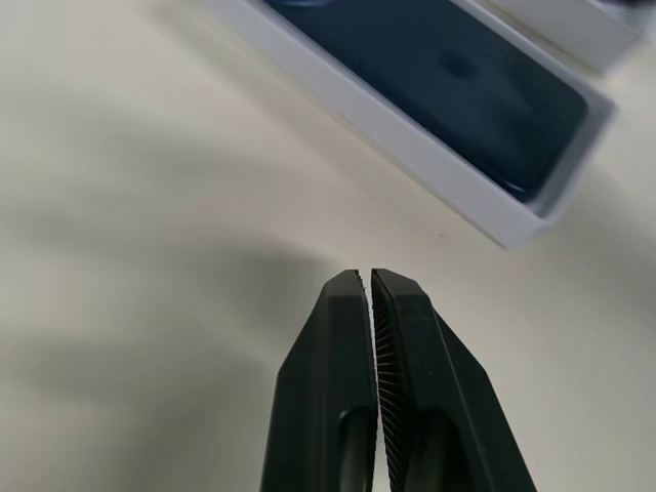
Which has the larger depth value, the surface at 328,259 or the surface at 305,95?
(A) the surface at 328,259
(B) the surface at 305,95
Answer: (B)
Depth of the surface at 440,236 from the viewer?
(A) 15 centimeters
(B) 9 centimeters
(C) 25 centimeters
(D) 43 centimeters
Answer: (A)
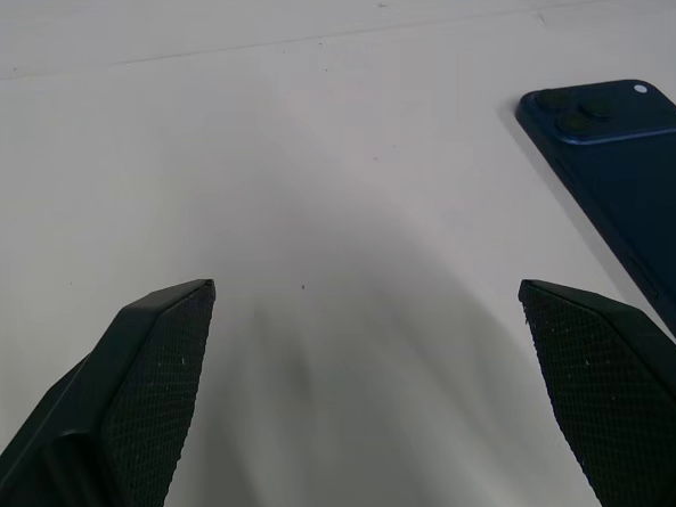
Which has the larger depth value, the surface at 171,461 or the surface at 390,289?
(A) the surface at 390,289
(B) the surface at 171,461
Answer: (A)
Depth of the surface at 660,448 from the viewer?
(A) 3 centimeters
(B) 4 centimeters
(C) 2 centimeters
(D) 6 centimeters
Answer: (D)
